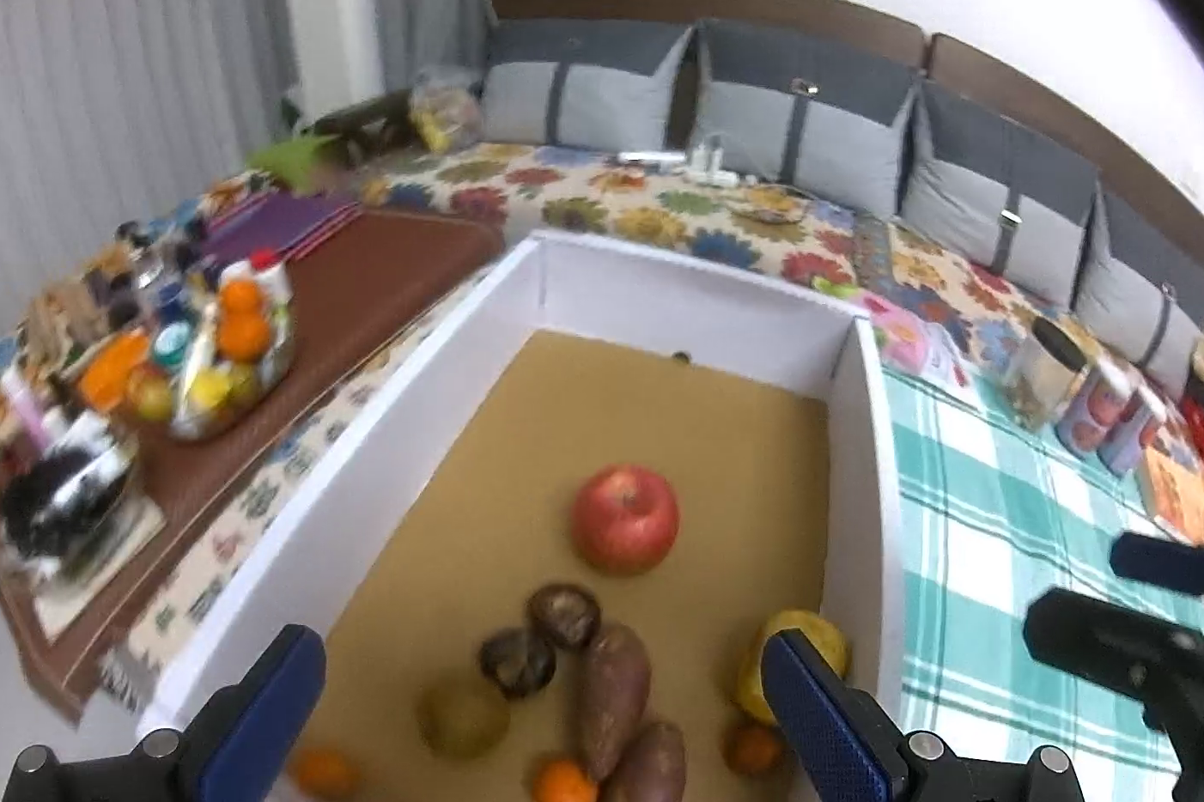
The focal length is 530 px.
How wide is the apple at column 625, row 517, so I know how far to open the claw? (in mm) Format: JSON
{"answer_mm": 64}

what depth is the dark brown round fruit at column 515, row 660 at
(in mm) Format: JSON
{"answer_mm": 279}

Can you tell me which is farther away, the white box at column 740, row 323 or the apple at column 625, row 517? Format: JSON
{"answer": "white box"}

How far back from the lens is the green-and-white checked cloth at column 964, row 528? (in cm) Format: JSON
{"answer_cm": 35.1}

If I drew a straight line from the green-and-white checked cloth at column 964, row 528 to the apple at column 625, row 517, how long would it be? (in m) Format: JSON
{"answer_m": 0.323}

